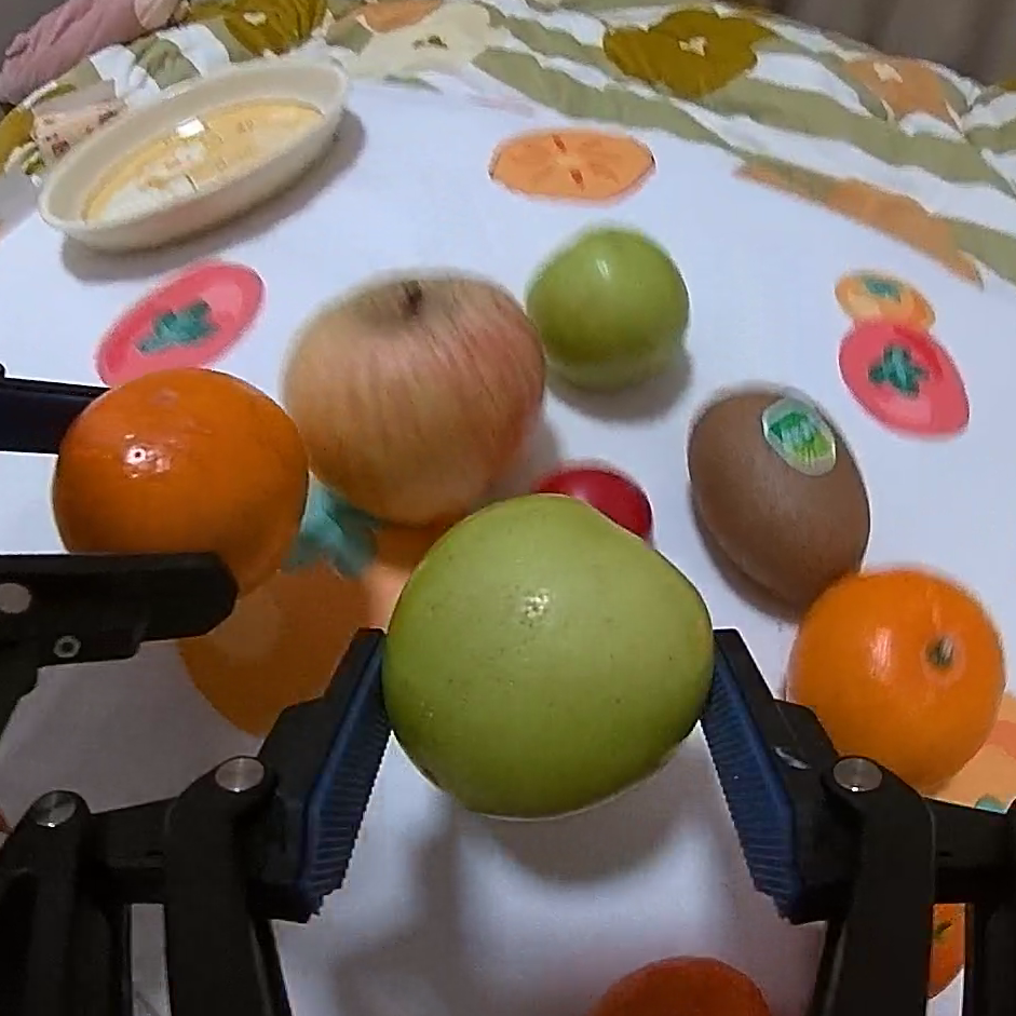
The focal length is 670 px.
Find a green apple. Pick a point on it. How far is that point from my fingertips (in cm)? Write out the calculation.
Where the fingertips would meet: pixel (546, 660), depth ≈ 12.9 cm
Green apple: pixel (545, 656), depth ≈ 9.0 cm
Ahead = object depth − fingertip depth = 9.0 − 12.9 = -3.9 cm
Right of the fingertips ≈ 0.0 cm
Down from the fingertips ≈ -1.1 cm
Total distance = √(ahead² + right² + down²) = √((-3.9)² + 0.0² + (-1.1)²) = 4.1 cm
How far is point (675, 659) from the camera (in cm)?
9.4
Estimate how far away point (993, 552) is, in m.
0.183
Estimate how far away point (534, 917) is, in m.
0.132
